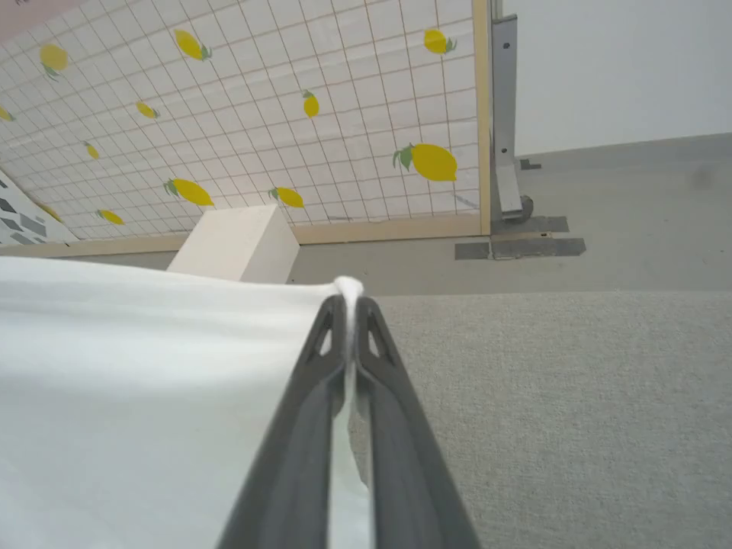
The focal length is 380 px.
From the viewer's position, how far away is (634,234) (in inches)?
30.27

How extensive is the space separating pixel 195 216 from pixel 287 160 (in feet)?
1.195

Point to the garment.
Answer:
(77, 365)

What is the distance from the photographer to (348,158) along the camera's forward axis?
0.768 metres

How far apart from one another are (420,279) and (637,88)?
548mm

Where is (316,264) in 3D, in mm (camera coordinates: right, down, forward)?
(-127, -24, 948)

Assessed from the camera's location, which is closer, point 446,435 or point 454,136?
point 446,435

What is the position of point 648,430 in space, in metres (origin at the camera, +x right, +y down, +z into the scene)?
(0.165, 0.091, 0.227)

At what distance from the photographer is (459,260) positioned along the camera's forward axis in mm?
838

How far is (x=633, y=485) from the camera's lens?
8.24 inches

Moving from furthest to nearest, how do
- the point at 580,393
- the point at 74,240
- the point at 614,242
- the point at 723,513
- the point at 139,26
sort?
the point at 74,240
the point at 614,242
the point at 139,26
the point at 580,393
the point at 723,513

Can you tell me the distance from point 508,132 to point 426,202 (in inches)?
9.07

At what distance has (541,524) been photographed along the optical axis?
0.670ft

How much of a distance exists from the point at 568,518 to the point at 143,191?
108.0cm

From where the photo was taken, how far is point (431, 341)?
0.989ft

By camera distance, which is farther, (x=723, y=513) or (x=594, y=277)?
(x=594, y=277)

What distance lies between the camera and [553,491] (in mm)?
214

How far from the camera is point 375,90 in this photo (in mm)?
650
